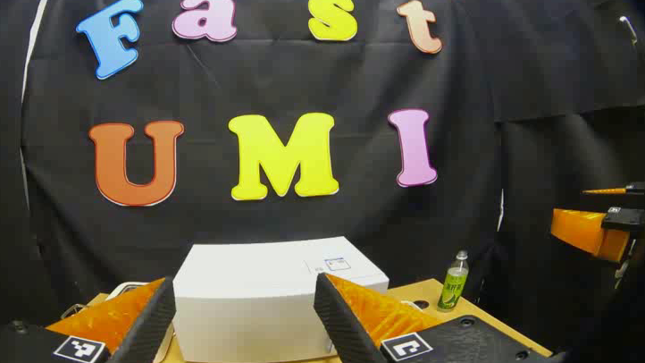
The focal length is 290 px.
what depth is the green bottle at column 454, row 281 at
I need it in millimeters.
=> 633 mm.
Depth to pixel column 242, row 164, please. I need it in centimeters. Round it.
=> 81 cm.
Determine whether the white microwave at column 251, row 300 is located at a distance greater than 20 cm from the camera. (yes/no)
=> Yes.
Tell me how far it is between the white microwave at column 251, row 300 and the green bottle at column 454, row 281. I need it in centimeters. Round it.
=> 51 cm.
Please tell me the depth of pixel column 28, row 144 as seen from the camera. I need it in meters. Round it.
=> 0.51 m.
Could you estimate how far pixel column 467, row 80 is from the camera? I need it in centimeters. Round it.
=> 93 cm.
